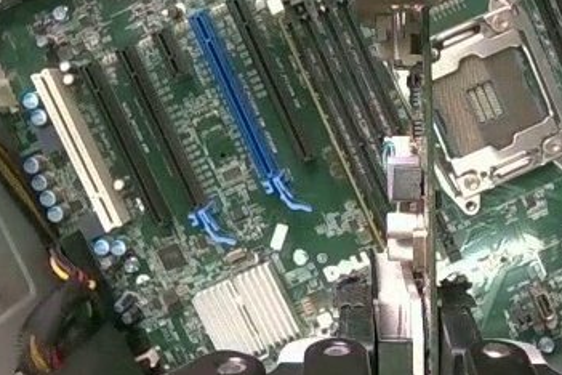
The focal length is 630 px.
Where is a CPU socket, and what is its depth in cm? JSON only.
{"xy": [501, 112], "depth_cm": 32.6}
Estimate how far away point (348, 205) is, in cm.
32.9
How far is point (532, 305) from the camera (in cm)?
33.6
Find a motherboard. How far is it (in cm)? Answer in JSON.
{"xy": [210, 103], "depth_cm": 32.3}
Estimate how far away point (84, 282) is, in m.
0.277
